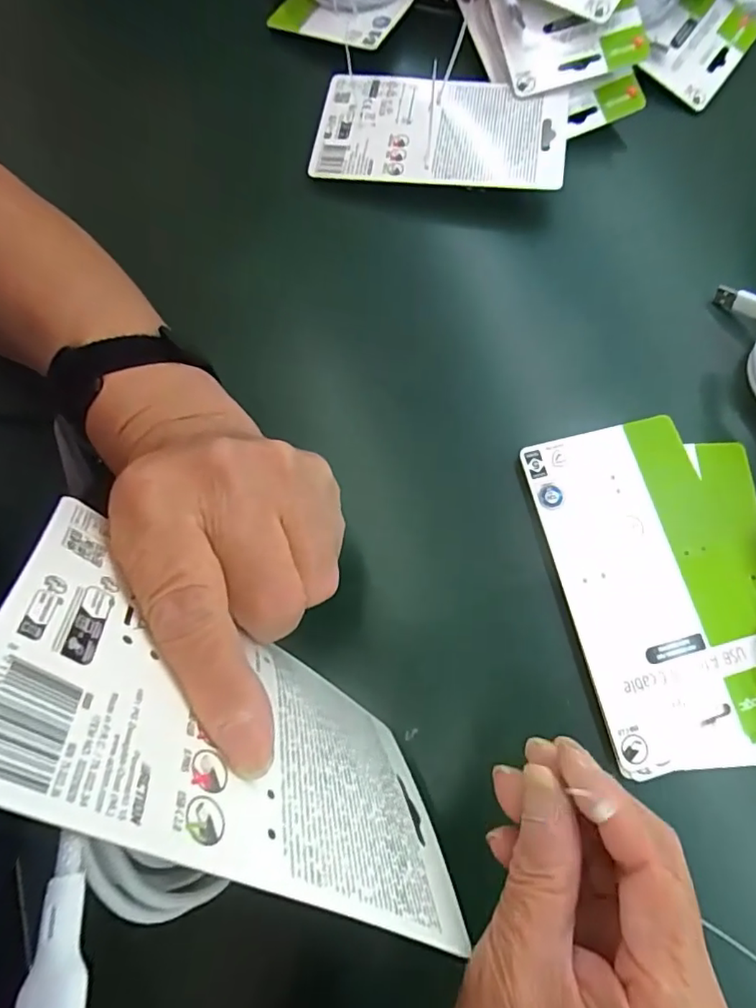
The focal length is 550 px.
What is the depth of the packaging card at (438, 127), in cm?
41.3
